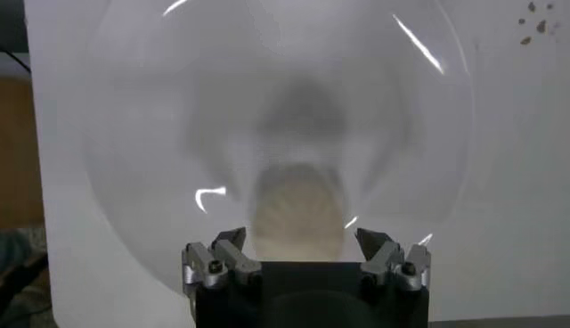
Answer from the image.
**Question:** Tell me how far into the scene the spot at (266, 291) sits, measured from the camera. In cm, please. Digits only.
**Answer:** 14.3

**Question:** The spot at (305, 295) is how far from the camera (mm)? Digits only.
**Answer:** 139

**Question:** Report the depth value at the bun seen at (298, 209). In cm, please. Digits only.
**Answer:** 26.1

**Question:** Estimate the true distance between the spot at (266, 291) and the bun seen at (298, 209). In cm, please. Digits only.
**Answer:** 12.2

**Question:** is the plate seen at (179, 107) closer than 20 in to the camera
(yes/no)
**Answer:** yes

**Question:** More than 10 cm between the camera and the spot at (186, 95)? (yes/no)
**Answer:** yes

